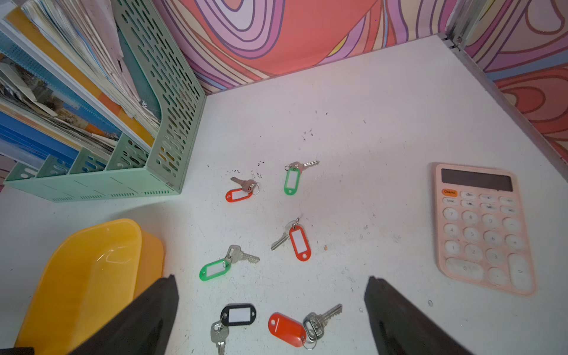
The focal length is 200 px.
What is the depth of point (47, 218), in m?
0.435
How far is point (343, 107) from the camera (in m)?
0.400
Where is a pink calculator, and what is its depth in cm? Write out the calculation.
Location: (484, 227)
Edge pixels: (480, 167), (487, 287)
Size in pixels = √((487 - 480)² + (287 - 167)²) = 120 px
Physical size ≈ 14.4 cm
Depth = focal length × physical size / size in pixels = 200 × 14.4 / 120 = 24.0 cm
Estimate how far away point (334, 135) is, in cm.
37.2
